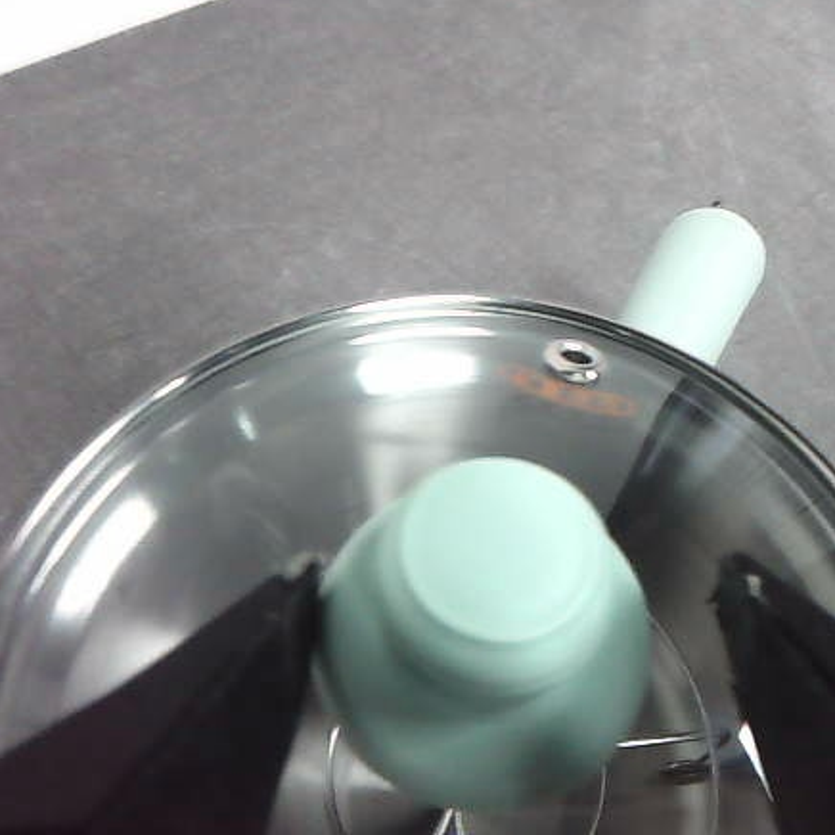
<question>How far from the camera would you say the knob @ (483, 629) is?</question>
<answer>~0.106 metres</answer>
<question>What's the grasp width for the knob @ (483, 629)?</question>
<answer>~0.045 metres</answer>
